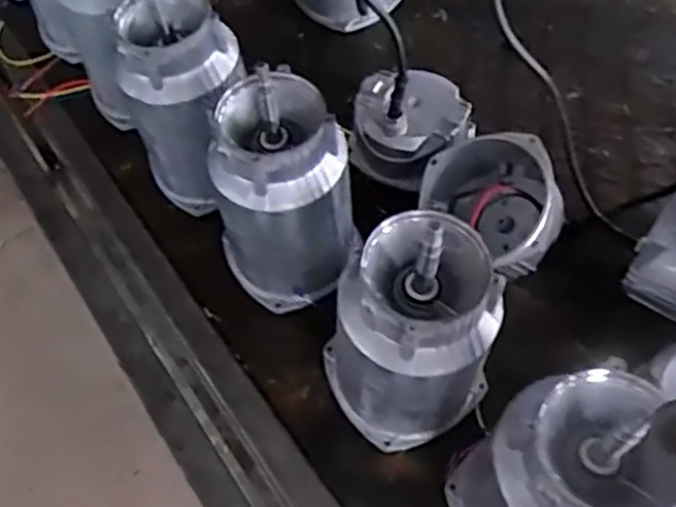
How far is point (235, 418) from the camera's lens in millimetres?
649

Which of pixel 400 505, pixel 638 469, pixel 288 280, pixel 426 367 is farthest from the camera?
pixel 288 280

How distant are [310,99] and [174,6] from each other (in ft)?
0.60

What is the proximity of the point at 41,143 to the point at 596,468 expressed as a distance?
0.76m

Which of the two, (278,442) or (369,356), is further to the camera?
(278,442)

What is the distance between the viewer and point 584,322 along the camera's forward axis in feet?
2.42

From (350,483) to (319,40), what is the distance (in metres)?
0.58

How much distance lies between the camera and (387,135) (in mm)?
738

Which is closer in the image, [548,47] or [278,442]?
[278,442]

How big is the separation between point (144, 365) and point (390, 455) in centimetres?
25.0

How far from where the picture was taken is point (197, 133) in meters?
0.67

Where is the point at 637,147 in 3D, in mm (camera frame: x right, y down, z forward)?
(340, -120, 801)

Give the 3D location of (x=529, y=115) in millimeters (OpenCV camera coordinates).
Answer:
(222, -160, 814)

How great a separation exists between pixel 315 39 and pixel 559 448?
2.173ft

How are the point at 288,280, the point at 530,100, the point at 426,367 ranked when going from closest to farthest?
1. the point at 426,367
2. the point at 288,280
3. the point at 530,100

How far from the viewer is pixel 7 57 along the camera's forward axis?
3.044 feet

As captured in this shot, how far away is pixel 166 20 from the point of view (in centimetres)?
63.7

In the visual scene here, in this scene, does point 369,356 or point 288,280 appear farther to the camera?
point 288,280

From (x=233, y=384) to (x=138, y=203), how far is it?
0.24m

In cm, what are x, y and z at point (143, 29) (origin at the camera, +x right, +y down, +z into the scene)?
(-18.5, -21.4, 66.0)

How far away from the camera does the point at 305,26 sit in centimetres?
95.1

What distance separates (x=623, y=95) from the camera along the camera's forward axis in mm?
848

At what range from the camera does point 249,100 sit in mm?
579
